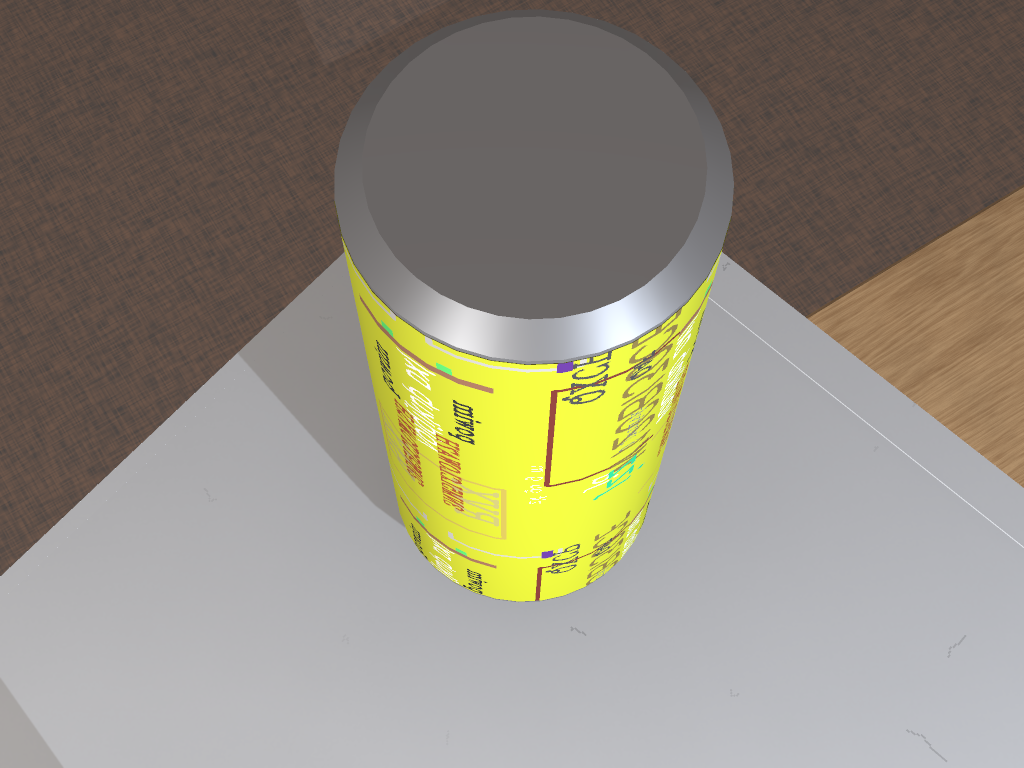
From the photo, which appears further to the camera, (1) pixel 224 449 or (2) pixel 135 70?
(2) pixel 135 70

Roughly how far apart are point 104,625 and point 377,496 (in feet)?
0.200

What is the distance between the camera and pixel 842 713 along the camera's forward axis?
31.0cm

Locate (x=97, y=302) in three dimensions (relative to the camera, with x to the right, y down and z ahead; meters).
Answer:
(-0.422, -0.083, 1.587)

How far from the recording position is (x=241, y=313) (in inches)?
62.33

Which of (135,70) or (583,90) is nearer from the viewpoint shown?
(583,90)

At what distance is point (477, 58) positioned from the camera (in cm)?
20.9

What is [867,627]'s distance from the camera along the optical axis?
31.6 cm

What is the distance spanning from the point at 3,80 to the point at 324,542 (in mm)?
1499

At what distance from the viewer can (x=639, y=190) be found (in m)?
0.201

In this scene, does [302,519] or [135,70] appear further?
[135,70]

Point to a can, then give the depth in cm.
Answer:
[530,285], 19.6 cm

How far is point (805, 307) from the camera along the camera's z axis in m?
1.589

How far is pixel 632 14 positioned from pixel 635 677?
148.7cm

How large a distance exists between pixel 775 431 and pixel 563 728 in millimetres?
78

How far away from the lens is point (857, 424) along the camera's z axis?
13.09 inches

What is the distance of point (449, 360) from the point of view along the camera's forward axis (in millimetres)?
203

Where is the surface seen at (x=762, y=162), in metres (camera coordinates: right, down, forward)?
(0.265, -0.235, 1.651)
